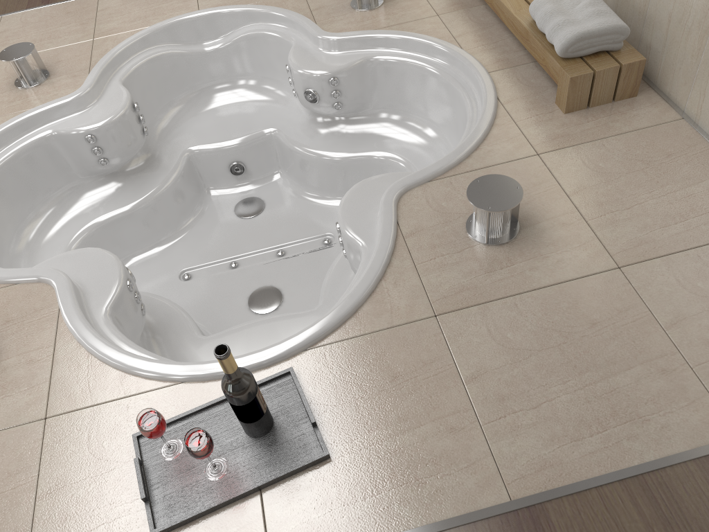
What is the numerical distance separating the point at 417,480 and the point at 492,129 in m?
1.22

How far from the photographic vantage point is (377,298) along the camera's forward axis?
5.35 ft

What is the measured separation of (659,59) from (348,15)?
4.25 ft

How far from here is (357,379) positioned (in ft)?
4.84

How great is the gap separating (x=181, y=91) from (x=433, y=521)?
2435 mm

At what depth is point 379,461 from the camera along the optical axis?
4.37ft

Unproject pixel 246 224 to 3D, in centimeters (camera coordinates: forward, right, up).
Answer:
(283, -50, 19)

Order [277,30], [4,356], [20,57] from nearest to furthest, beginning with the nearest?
[4,356]
[20,57]
[277,30]

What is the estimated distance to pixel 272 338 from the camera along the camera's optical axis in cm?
207

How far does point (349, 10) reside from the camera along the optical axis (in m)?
2.72

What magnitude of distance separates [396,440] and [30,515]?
819 millimetres

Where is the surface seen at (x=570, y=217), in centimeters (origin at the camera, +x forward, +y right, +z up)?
(174, 61, 14)

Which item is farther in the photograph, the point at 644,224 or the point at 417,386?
the point at 644,224

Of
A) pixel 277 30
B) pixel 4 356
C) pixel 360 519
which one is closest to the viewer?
pixel 360 519

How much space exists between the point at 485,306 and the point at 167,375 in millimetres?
817

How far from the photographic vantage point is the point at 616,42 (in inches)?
78.1

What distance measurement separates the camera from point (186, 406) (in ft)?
4.85

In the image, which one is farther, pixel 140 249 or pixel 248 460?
pixel 140 249

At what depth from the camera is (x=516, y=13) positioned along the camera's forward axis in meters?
2.26

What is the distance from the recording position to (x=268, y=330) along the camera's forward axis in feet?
6.89

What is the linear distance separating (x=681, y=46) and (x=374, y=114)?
1.24 m

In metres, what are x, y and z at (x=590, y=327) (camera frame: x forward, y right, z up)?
(1.49, 0.57, -0.15)

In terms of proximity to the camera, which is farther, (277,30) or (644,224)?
(277,30)
